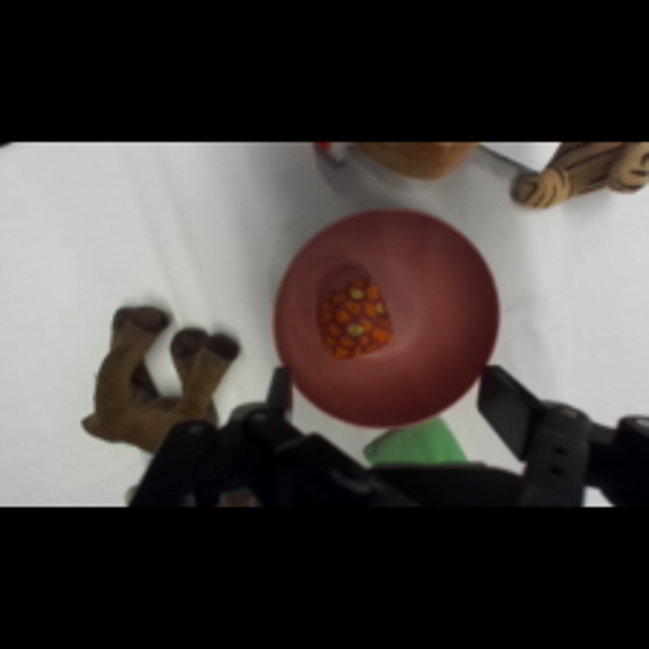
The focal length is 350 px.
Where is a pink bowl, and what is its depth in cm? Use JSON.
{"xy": [441, 296], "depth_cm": 31.4}
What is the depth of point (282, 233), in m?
0.32
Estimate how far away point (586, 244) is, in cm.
31.6
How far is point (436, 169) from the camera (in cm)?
25.1
